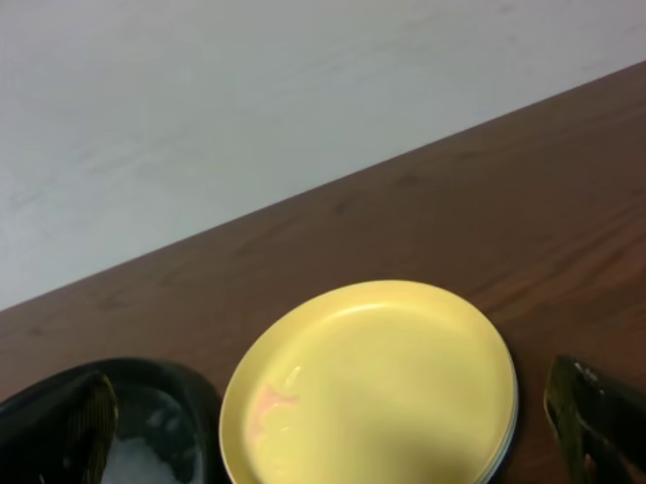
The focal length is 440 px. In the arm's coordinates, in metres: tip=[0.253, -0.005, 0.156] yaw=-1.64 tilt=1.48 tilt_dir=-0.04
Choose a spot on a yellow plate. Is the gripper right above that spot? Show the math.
Yellow plate: at (370, 398)
Where the gripper would land: below the image
Error right in the image ≈ -0.025 m
Error up in the image ≈ 0.135 m
Image right, in the arm's axes = (cos(yaw), sin(yaw)) = (cos(-1.64), sin(-1.64)) = (-0.069, -0.998)
Image up, in the arm's axes = (-sin(yaw), cos(yaw)) = (0.998, -0.069)
Move = error right * image right + error up * image up = -0.025 * (-0.069, -0.998) + 0.135 * (0.998, -0.069) = (0.136, 0.016) m
Goal = tip + move = (0.253, -0.005) + (0.136, 0.016) = (0.389, 0.011) m
Length of the move = sqrt(0.136^2 + 0.016^2) = 0.137 m
Lined up (within 0.02 m)? 0.137 >= 0.02, so no
